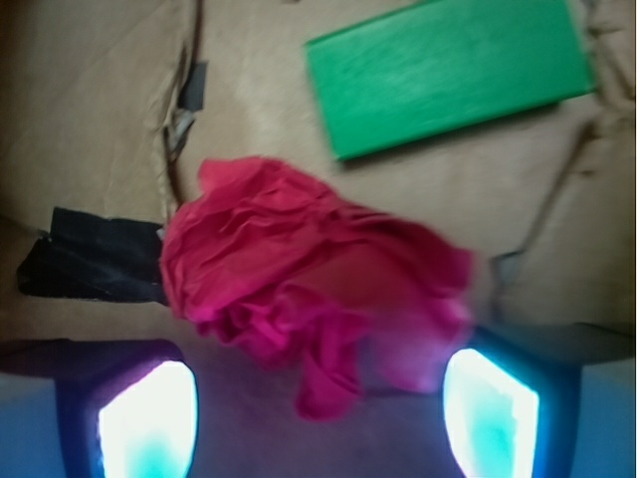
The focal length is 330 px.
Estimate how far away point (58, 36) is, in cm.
9.4
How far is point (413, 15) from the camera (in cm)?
6.9
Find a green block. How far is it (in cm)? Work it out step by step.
Position in the image: (423, 70)
Edges: (318, 99), (573, 29)
Apparent size = √((573 - 318)² + (99 - 29)²) = 264 px
Real size ≈ 5.9 cm
Distance from the camera = focal length × real size / apparent size = 330 × 5.9 / 264 = 7.4 cm
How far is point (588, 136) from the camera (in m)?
0.076
